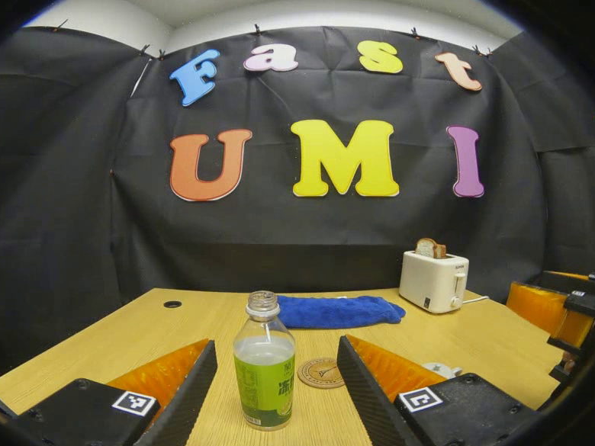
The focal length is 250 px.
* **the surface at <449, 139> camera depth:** 68.0 cm
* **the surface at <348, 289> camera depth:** 71.9 cm
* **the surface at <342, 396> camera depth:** 23.2 cm
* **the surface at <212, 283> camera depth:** 71.0 cm
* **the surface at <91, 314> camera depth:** 51.0 cm
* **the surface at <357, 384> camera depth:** 9.7 cm
